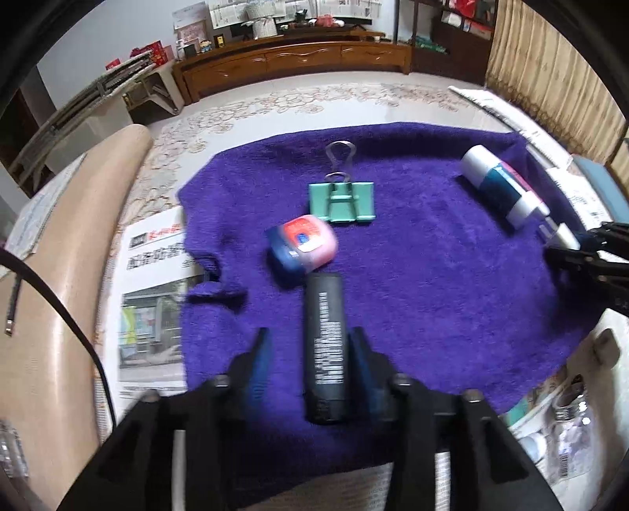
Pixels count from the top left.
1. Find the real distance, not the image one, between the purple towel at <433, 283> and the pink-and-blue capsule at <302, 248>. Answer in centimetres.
Just about 8.3 centimetres.
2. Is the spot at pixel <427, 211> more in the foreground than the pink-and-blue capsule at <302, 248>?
no
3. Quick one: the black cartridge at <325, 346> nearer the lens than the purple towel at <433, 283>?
yes
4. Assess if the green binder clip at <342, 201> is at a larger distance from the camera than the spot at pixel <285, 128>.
no
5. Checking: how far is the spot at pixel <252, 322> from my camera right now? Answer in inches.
That's 5.3 inches.
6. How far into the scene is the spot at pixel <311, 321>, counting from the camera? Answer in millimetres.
It's roughly 122 millimetres from the lens.
